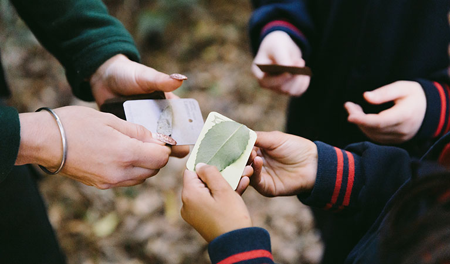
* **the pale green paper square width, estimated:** 7.2 centimeters.
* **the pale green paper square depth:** 43.7 centimeters.
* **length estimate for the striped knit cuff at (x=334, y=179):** 7.3 centimeters.
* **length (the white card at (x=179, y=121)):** 10.2 centimeters.
